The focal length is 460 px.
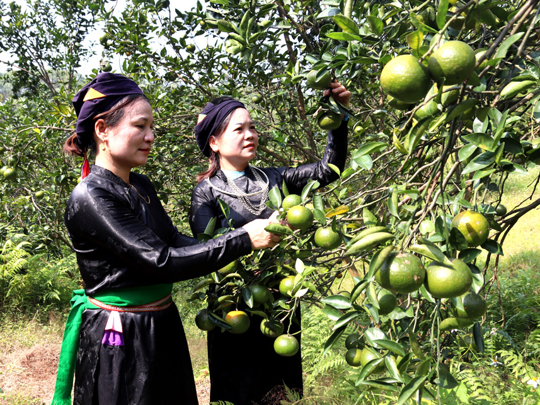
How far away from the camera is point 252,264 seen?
1731 millimetres

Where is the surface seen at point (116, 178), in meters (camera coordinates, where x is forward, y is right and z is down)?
(1.67, -0.56, -0.09)

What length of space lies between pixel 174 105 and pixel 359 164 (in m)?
2.70

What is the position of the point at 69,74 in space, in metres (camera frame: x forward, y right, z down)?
(6.27, -2.75, -1.76)

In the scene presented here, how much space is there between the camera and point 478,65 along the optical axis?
87cm

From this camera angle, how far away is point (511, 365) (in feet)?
10.1

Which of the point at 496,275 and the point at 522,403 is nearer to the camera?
the point at 496,275

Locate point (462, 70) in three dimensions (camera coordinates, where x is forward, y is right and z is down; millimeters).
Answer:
(803, 338, -232)

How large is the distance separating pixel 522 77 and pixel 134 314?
1.37 meters

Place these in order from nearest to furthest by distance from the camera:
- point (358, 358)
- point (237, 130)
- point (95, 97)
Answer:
point (358, 358) < point (95, 97) < point (237, 130)

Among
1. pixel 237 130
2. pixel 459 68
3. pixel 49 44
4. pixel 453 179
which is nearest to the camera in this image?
pixel 459 68

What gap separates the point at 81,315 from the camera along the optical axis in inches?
66.9

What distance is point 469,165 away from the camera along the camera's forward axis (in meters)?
1.00

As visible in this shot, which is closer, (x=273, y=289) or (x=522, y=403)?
(x=273, y=289)

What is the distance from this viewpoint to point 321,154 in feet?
14.0

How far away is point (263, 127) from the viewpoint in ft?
13.3

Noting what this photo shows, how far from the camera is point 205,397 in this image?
356 cm

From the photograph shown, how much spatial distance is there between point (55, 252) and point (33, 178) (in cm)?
105

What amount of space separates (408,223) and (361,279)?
0.18 meters

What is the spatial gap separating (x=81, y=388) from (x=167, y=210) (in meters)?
2.71

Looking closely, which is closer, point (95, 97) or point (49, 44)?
point (95, 97)

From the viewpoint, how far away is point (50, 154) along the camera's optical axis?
4502mm

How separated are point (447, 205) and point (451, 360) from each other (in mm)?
2191
